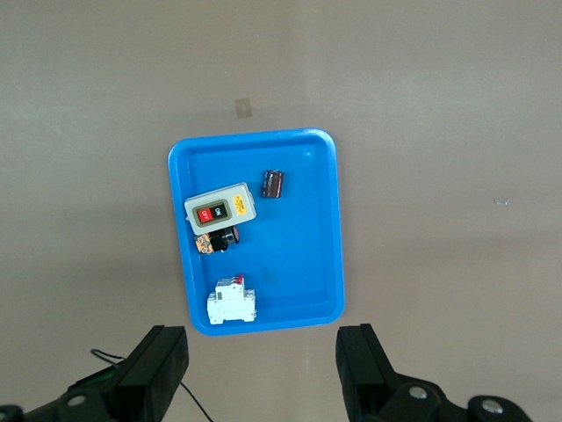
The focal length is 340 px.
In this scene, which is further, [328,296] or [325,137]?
[328,296]

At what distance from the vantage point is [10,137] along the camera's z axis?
53.6cm

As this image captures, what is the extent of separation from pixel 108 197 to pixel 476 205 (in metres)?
0.63

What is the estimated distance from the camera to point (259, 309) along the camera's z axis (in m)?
0.60

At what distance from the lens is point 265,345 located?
623 mm

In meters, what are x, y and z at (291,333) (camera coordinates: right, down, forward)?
(0.015, 0.217, 0.622)

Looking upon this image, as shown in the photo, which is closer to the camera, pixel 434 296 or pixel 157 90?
pixel 157 90

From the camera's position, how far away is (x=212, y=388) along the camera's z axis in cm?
63.3

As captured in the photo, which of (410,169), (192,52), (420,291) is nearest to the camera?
(192,52)

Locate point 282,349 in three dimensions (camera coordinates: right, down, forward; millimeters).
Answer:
(-3, 248, 627)

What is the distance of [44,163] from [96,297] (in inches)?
9.39

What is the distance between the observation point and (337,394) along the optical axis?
0.65 meters

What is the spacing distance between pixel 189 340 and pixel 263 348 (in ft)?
0.45

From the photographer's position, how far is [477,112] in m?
0.57

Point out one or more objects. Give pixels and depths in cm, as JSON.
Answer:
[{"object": "blue tray", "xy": [316, 247], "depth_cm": 59.5}]

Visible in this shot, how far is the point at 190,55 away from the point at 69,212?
32.3cm

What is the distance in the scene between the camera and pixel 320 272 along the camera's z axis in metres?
0.60

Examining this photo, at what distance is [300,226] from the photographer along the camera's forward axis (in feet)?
1.93
